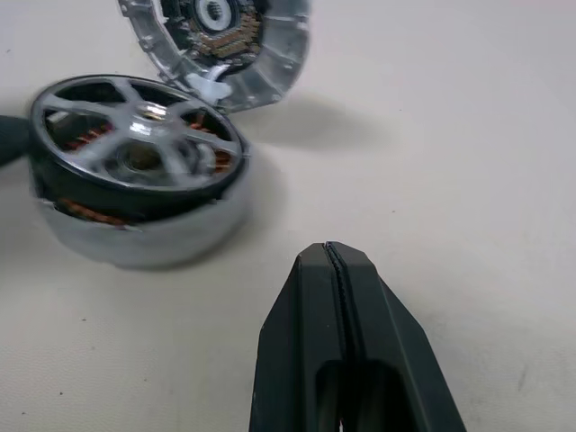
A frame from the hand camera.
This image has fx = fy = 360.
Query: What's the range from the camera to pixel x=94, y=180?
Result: Depth: 12.5 cm.
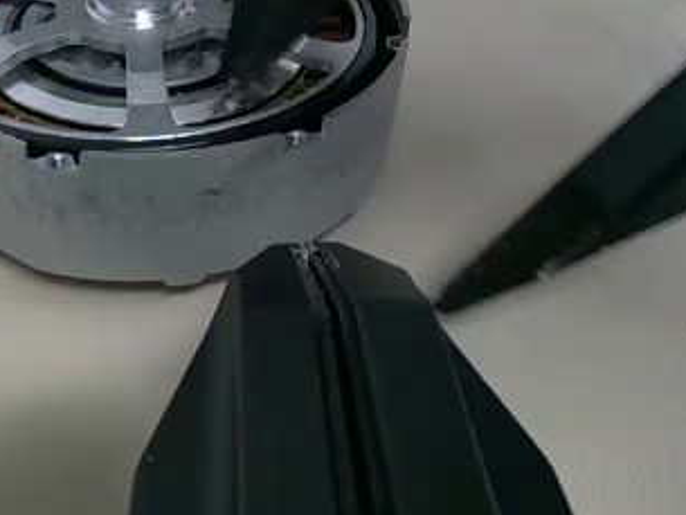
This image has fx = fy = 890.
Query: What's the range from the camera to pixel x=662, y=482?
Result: Depth: 12.5 cm.
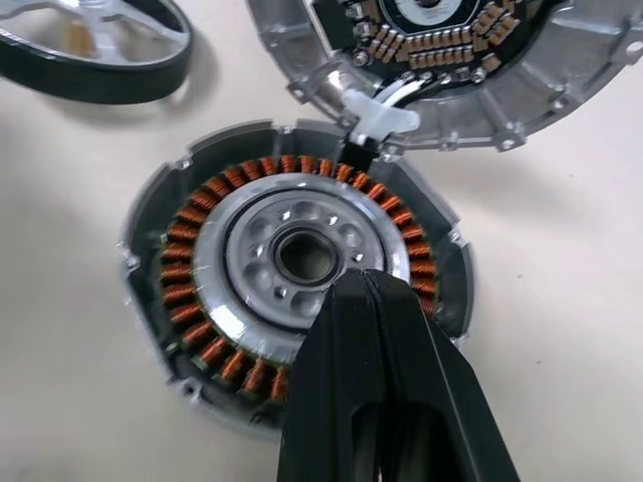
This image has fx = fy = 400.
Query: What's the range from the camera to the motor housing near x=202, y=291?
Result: Depth: 10.2 cm.
